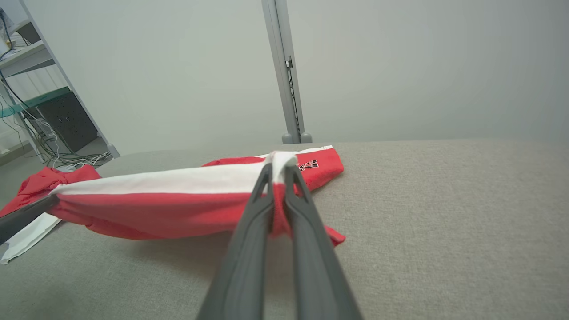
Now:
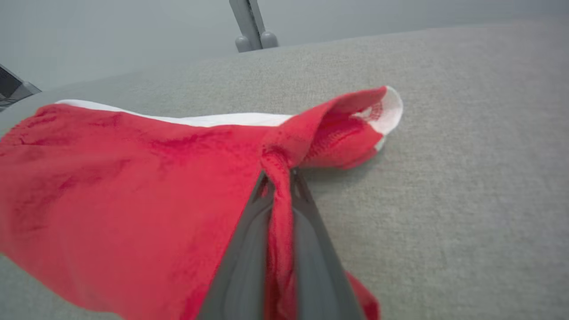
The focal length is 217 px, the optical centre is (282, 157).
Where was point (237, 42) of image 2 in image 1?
[283, 137]
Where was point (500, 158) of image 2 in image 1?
[442, 198]
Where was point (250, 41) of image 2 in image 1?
[293, 137]
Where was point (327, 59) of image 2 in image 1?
[353, 151]
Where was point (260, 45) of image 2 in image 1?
[299, 140]
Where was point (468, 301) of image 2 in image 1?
[425, 250]
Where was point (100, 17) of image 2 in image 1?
[193, 111]
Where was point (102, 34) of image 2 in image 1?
[188, 121]
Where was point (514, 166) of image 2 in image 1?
[449, 202]
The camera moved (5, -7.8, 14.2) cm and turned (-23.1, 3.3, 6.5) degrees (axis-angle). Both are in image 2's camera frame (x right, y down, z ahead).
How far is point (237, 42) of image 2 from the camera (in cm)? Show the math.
Match in image 1: (283, 137)
Lens distortion: small
Without the rotation = (283, 137) rotated by (23.1, -3.3, -6.5) degrees = (262, 41)
Shift in x = 262 − 237 = 25 px
Pixels from centre = 262 − 282 = -20 px
Depth = (focal length × move right − pixels from centre × move ahead) / shift = (217 × 5 − (-20) × 14.2) / 25 = (1085 − (-284)) / 25 = 1369 / 25 = 54.8 cm
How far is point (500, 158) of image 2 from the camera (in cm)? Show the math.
Match in image 1: (442, 198)
Lens distortion: too large to triangulate
Estimated depth ≈ 12.2 cm
